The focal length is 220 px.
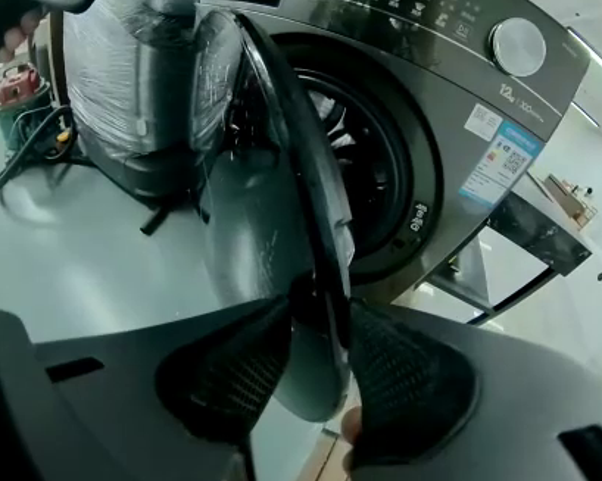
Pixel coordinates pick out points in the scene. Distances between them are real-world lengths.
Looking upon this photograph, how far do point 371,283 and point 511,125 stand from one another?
36.8 cm

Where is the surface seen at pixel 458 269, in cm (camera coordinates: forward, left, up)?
(94.8, -75.0, -17.3)

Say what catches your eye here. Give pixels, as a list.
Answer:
- door [284,180]

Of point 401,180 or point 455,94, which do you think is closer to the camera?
point 455,94

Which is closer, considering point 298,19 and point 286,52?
point 298,19

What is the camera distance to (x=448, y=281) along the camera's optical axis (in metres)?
0.892

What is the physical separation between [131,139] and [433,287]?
1.481m

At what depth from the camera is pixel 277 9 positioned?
195mm

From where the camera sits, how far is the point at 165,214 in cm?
80.8

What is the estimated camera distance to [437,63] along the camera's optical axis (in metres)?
0.165

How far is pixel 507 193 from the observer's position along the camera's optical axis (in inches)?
8.79

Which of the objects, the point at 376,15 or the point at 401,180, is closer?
the point at 376,15

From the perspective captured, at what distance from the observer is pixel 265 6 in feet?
0.651

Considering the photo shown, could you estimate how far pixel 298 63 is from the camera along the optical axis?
240 mm

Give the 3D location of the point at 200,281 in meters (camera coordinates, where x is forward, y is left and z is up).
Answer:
(0.719, 0.326, -0.142)

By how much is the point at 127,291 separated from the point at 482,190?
3.010 ft

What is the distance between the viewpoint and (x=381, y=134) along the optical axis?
26.0cm

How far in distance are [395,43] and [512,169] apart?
215mm
